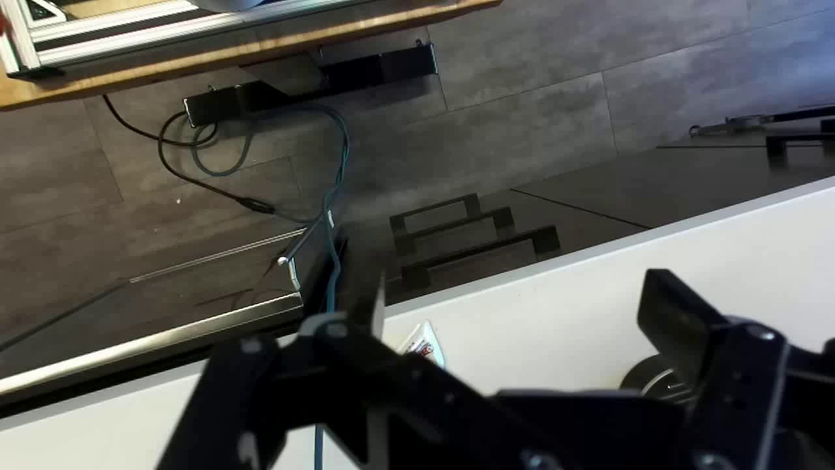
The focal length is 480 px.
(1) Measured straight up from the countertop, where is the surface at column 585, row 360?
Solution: 0.0 centimetres
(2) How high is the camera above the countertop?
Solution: 50.4 centimetres
